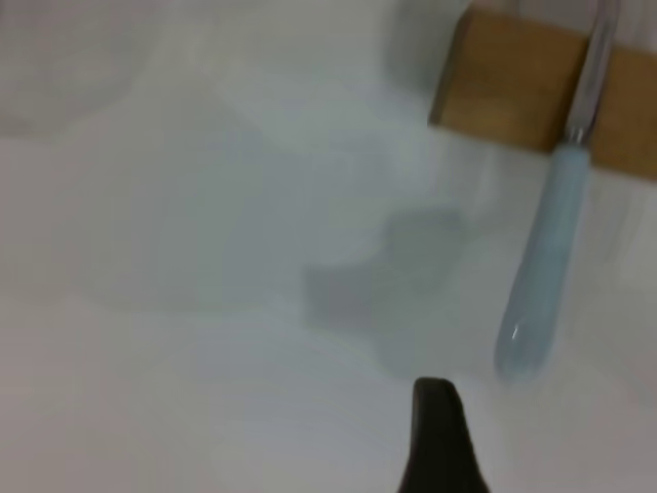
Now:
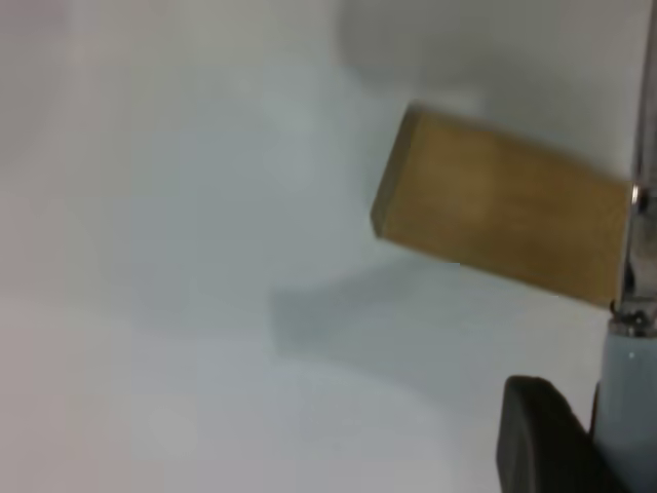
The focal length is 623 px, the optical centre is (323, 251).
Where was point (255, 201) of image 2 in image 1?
[317, 129]
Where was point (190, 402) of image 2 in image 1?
[267, 320]
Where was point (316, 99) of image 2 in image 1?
[369, 29]
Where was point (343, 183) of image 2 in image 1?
[396, 106]
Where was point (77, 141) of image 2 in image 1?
[160, 84]
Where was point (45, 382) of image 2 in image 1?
[140, 308]
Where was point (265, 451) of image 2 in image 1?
[336, 363]
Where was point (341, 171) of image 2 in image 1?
[394, 95]
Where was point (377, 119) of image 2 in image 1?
[425, 44]
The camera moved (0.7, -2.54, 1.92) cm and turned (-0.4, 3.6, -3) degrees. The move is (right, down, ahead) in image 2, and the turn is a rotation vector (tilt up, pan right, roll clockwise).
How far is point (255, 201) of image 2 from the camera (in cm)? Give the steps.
Match in image 1: (317, 129)
Lens distortion: small
Without the rotation = (317, 129) rotated by (0.4, -3.6, 3) degrees = (284, 123)
Parallax in y = 123 - 201 = -78 px
Pixels from centre = 123 - 251 = -128 px
Depth = (focal length * move down - pixels from centre * move ahead) / parallax = (623 * (-2.54) - (-128) * 1.92) / (-78) = (-1582.42 - (-245.76)) / (-78) = -1336.66 / (-78) = 17.1 cm
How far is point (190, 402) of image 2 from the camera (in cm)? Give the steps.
Match in image 1: (267, 320)
Lens distortion: small
Without the rotation = (267, 320) rotated by (0.4, -3.6, 3) degrees = (224, 312)
Parallax in y = 312 - 402 = -90 px
Pixels from centre = 312 - 251 = 61 px
Depth = (focal length * move down - pixels from centre * move ahead) / parallax = (623 * (-2.54) - 61 * 1.92) / (-90) = (-1582.42 - 117.12) / (-90) = -1699.54 / (-90) = 18.9 cm
